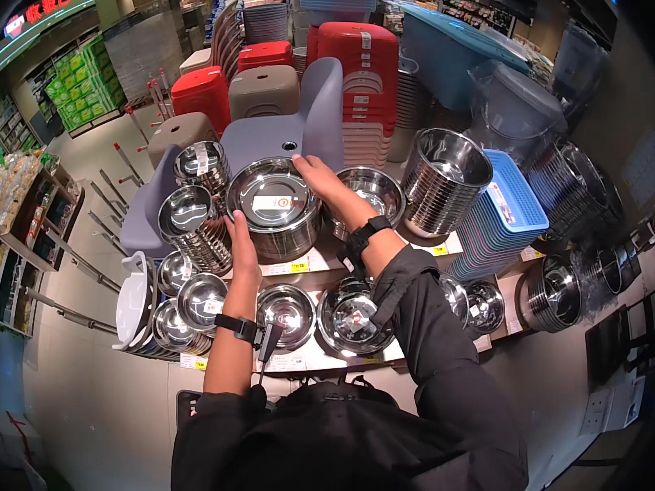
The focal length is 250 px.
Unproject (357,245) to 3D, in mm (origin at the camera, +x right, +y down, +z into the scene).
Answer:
(45, 0, 384)

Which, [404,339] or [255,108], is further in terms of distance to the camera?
[255,108]

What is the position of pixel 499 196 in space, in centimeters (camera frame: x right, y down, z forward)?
(48.8, -13.5, 57.7)

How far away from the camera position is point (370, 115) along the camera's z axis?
0.87 m

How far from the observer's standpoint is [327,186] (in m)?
0.41

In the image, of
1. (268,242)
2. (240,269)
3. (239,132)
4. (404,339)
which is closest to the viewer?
(404,339)

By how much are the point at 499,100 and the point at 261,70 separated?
2.903 ft

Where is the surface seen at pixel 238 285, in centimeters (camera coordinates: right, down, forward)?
(-14.5, 6.7, 39.1)

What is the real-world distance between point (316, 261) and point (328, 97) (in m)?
0.37

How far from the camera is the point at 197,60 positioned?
1005 millimetres

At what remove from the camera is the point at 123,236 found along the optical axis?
28.69 inches

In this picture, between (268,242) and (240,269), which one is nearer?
(240,269)

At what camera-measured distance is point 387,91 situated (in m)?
0.77

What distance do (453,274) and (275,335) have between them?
0.55m

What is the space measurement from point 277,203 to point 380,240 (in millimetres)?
235

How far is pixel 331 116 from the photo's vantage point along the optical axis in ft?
1.62

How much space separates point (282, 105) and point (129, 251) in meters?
0.80

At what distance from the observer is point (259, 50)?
3.033 ft

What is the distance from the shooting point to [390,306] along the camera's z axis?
0.30 meters

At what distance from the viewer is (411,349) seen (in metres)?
0.28

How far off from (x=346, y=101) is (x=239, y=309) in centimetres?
78.5

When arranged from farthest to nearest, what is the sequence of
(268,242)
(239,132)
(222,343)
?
(239,132), (268,242), (222,343)

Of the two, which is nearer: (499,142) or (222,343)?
(222,343)
